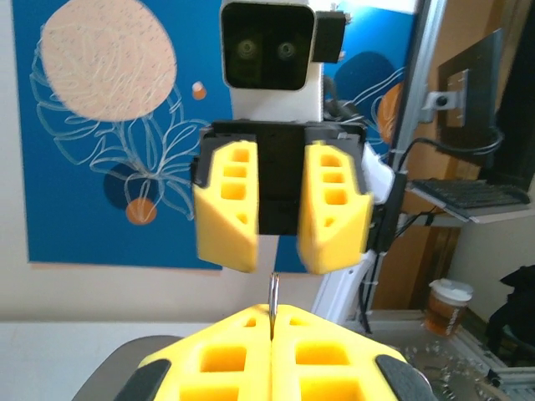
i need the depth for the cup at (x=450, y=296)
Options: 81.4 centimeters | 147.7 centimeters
81.4 centimeters
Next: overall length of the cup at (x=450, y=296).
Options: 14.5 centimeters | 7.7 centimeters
14.5 centimeters
